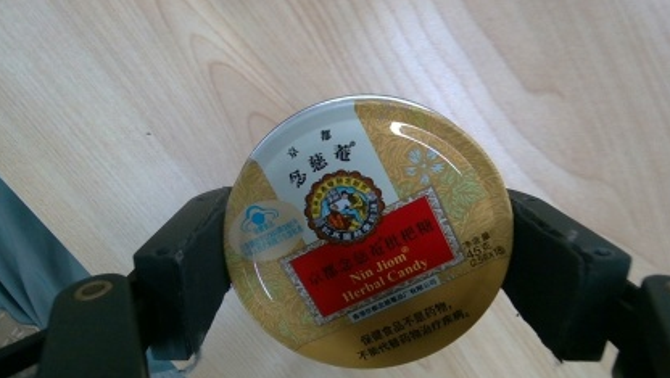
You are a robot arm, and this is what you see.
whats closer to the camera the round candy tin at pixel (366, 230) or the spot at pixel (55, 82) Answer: round candy tin at pixel (366, 230)
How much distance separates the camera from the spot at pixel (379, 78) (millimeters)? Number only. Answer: 166
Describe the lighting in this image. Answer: Fairly even, with glare on the shiny lid
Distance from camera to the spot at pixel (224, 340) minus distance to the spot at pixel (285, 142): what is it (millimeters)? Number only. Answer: 123
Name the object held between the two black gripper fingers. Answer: A round herbal candy tin
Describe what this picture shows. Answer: A black gripper holds a round gold Nin Jiom Herbal Candy tin with a red label above a light wood-grain surface, with some blue-green material at the left edge.
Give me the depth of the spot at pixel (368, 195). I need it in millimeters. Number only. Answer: 76
